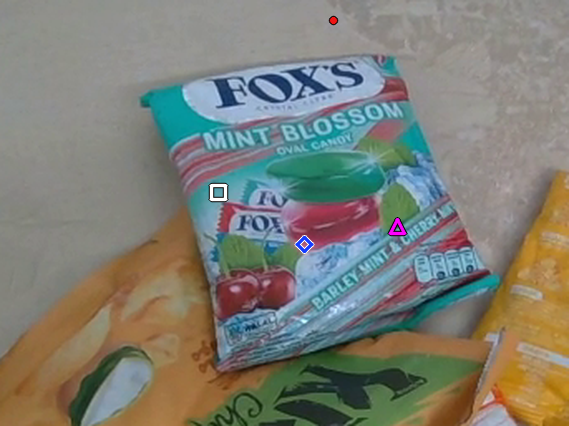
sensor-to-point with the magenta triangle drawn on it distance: 28.1cm.
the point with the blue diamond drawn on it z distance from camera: 27.2cm.
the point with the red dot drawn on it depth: 37.7cm.
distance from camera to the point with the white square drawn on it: 28.1cm.
